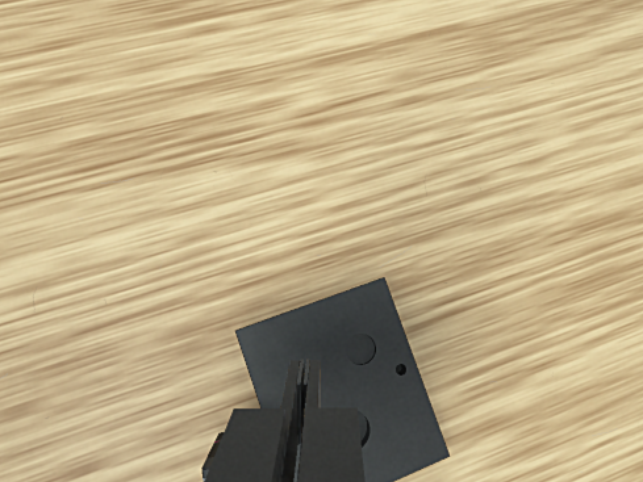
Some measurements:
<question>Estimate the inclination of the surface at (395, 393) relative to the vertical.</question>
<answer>Around 90 degrees.</answer>
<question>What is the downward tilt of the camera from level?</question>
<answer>Around 79 degrees.</answer>
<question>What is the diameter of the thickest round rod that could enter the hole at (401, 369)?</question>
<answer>Around 0.6 cm.</answer>
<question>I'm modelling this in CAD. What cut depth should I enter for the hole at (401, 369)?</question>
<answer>Around 0.9 cm.</answer>
